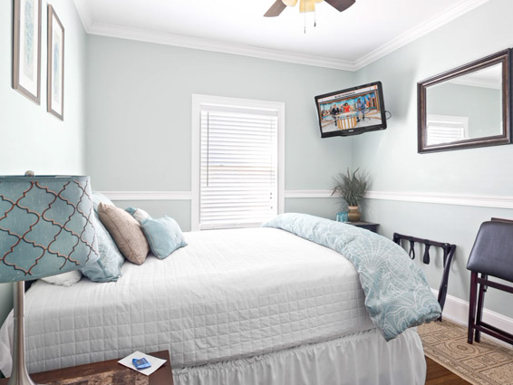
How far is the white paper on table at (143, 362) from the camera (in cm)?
124.1
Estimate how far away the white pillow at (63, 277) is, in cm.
150.4
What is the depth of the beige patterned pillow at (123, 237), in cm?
184.2
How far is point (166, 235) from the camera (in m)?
2.05
